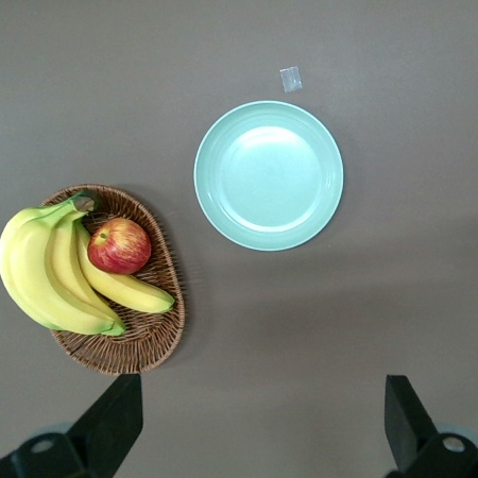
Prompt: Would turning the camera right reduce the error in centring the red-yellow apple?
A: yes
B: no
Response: B

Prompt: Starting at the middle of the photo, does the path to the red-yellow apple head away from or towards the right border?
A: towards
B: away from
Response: B

